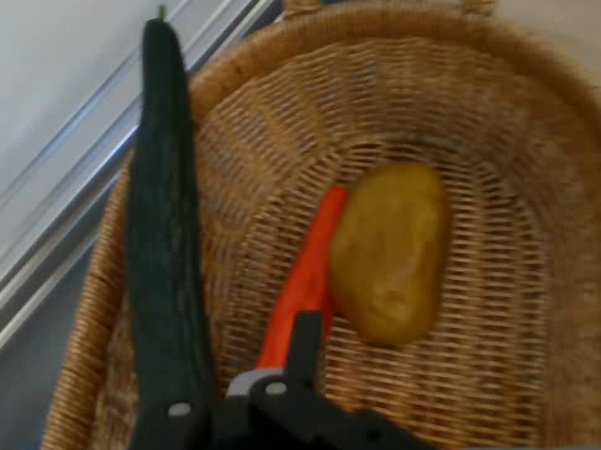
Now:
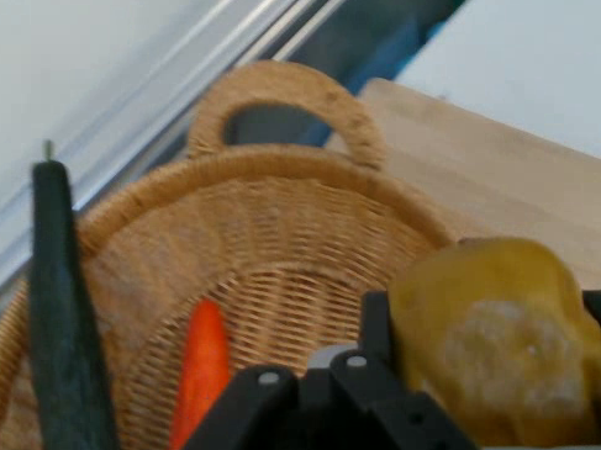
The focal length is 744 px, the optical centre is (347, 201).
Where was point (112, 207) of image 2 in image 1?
[214, 75]
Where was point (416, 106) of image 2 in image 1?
out of view
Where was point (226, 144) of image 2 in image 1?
[325, 2]
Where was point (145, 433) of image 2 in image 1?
[258, 304]
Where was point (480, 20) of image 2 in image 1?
out of view
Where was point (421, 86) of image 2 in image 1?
out of view
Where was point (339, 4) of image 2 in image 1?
out of view
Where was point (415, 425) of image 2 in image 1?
on the gripper
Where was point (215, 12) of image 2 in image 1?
out of view
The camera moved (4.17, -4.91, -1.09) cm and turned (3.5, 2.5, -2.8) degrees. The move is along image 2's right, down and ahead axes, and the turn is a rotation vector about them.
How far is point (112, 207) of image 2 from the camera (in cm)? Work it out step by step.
In image 1: (214, 75)
Lens distortion: small
Without the rotation = (214, 75) rotated by (-3.5, -2.5, 2.8) degrees = (187, 113)
Disparity in y = 113 - 207 = -94 px
Pixels from centre = 113 - 201 = -88 px
Depth = (focal length * move down - pixels from centre * move ahead) / disparity = (744 * (-4.91) - (-88) * (-1.09)) / (-94) = (-3653.04 - 95.92) / (-94) = -3748.96 / (-94) = 39.9 cm
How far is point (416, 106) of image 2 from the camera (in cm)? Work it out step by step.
In image 1: out of view, so can't triangulate
Depth by eye: about 49.4 cm
